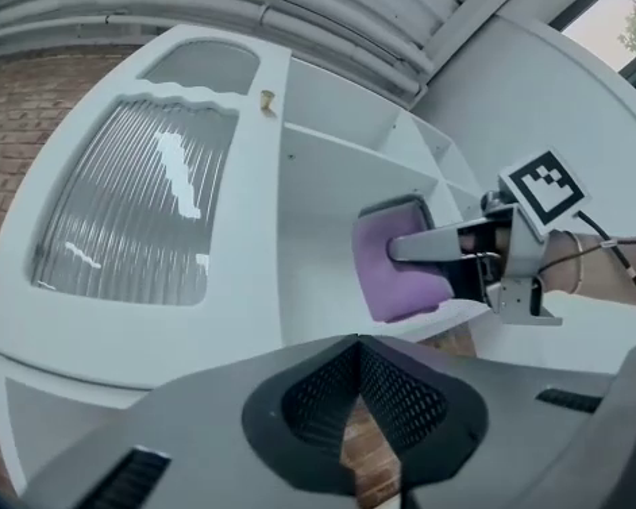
distance from camera to the cloth at (392, 281)? -> Looks like 19.3 cm.
Camera-to-spot at (455, 164) range? -> I'd say 64.0 cm.
I need to know which of the spot at (442, 258) and the spot at (426, 93) is farther from the camera. -> Looks like the spot at (426, 93).
